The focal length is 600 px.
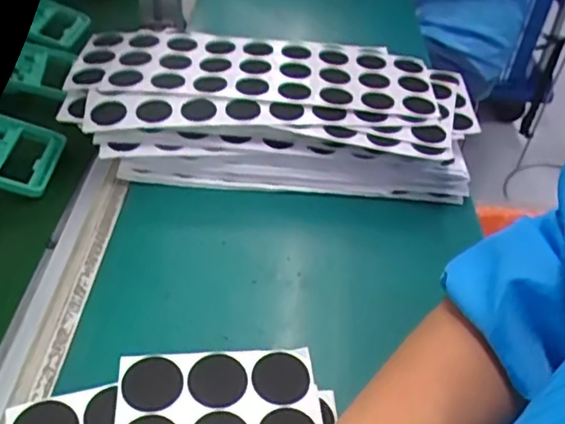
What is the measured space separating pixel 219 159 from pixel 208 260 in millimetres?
98

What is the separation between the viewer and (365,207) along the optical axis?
51.6 cm

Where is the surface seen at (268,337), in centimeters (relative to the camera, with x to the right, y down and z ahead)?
(-0.9, 8.6, 41.2)

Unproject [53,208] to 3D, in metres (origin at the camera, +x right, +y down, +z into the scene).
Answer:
(-0.191, -0.003, 0.499)

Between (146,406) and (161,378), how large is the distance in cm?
1.9

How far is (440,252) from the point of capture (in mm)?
512

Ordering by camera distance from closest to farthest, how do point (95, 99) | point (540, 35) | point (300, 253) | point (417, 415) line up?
point (417, 415) < point (300, 253) < point (95, 99) < point (540, 35)

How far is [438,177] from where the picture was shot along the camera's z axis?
0.515 metres

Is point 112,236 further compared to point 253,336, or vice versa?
point 112,236

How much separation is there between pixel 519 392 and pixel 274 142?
28.9cm

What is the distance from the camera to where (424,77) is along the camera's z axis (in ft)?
1.954

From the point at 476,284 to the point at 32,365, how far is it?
0.274 m

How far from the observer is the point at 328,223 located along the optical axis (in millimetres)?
490

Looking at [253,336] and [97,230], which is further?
[97,230]

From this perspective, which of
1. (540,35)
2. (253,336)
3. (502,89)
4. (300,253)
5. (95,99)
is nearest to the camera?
(253,336)

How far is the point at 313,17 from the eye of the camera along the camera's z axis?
4.354ft

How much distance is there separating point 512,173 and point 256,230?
5.476 feet

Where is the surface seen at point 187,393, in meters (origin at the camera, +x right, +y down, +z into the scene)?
(-0.055, 0.105, 0.346)

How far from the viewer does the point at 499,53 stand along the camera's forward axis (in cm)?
123.3

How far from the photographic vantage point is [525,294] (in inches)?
12.09

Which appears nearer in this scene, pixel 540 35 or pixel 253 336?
pixel 253 336

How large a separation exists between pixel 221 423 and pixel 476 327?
15.0cm

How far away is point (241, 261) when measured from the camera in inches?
18.07
